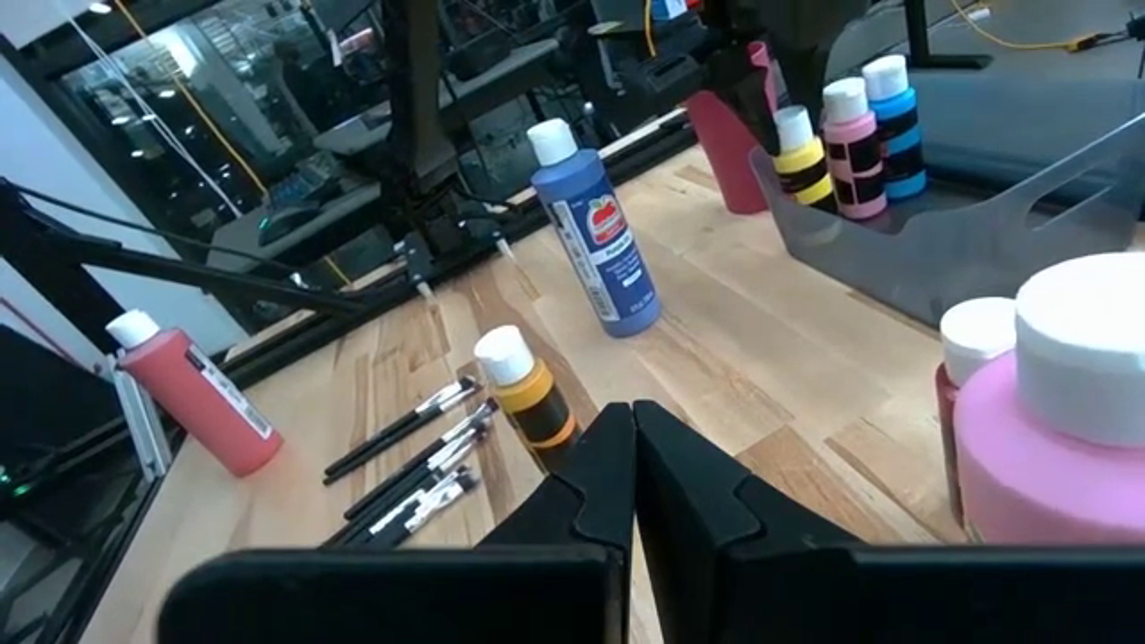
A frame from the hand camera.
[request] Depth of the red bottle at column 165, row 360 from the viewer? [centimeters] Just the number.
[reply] 45.7
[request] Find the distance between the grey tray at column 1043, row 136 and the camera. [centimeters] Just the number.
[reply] 36.8
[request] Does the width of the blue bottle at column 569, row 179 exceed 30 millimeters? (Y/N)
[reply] Y
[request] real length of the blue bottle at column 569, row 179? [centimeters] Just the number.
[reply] 16.5
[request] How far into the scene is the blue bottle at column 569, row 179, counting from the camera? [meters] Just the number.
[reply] 0.385
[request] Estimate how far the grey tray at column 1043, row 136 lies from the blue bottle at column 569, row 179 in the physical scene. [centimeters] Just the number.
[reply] 30.5
